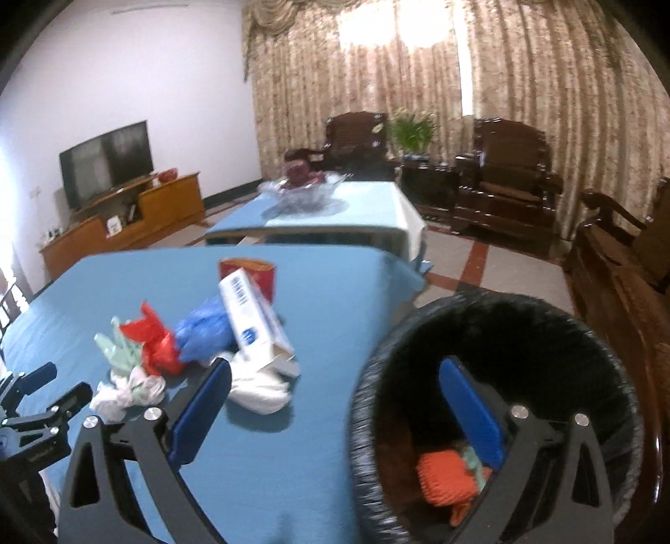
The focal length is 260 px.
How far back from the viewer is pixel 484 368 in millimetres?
304

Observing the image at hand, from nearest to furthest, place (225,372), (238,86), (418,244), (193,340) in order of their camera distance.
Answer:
1. (225,372)
2. (193,340)
3. (418,244)
4. (238,86)

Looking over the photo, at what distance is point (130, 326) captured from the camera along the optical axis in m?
0.218

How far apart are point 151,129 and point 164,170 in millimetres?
639

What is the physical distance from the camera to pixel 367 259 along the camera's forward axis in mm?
462

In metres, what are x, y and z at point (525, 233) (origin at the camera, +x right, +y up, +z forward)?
(1.353, 0.364, 1.437)

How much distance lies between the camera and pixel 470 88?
1659 mm

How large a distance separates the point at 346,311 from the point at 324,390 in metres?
0.125

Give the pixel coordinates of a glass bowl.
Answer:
(301, 190)

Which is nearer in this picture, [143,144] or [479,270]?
[479,270]

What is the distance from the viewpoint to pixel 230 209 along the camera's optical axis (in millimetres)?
2966

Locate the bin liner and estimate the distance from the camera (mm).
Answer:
(494,335), 284 mm

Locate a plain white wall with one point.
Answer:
(126, 62)

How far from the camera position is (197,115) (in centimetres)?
254.0

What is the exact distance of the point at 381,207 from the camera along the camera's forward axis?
2.390 feet

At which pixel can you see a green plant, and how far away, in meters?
(412, 130), 1.763 meters

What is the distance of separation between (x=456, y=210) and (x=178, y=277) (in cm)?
184.0

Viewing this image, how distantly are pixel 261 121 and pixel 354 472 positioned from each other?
4262 mm

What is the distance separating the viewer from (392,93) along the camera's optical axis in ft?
6.916

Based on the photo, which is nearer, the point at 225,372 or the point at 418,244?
the point at 225,372

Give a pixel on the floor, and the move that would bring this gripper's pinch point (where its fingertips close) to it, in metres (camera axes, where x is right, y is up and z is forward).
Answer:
[494,267], offset (0.976, 0.143, 1.232)

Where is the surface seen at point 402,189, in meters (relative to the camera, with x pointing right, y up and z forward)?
(0.634, 0.902, 2.255)
